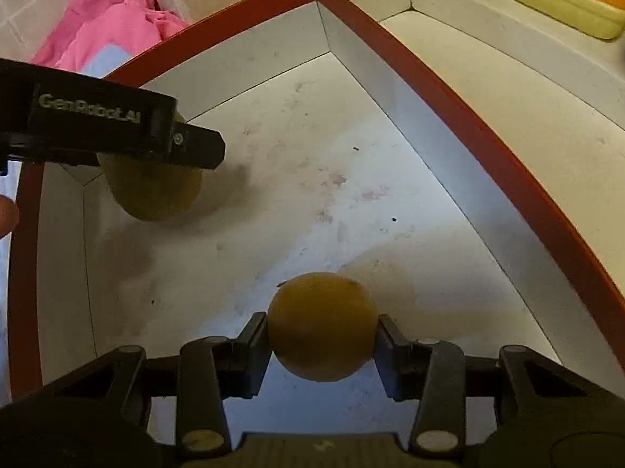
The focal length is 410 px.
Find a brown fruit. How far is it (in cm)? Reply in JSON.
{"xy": [321, 317], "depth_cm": 12.0}
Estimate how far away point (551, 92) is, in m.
0.299
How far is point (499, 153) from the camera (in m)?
0.132
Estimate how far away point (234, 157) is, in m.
0.244
